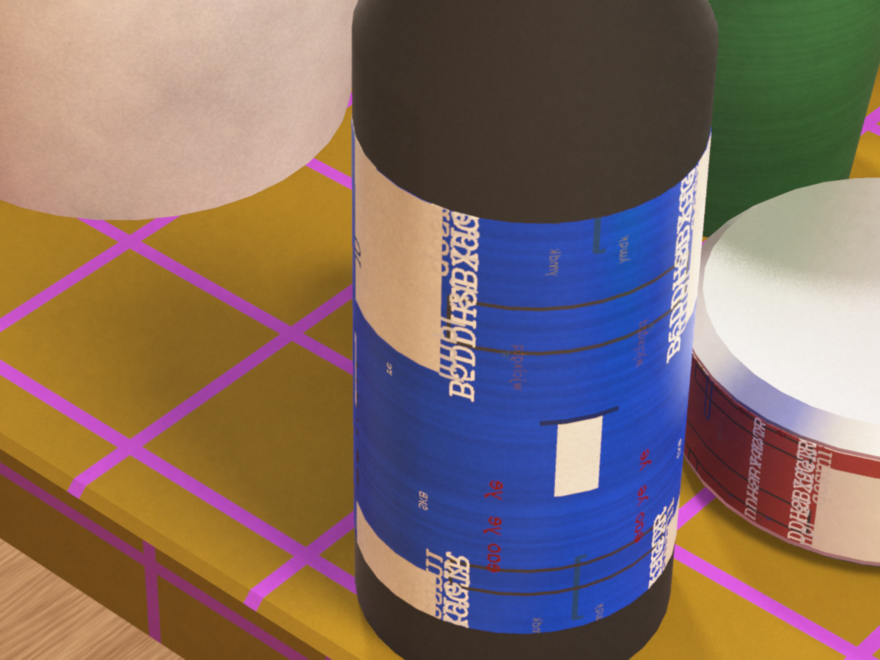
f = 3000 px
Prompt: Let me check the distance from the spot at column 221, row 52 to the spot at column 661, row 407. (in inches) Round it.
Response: 6

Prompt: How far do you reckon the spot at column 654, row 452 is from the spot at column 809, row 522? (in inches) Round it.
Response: 2

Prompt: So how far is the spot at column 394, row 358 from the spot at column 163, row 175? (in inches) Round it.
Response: 6

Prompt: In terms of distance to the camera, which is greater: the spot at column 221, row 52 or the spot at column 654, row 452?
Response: spot at column 221, row 52

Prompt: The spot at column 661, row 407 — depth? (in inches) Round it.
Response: 20

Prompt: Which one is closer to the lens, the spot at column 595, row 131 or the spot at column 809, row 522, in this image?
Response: spot at column 595, row 131

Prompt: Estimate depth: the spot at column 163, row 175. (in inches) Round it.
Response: 25

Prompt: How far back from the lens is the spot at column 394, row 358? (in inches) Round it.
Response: 20

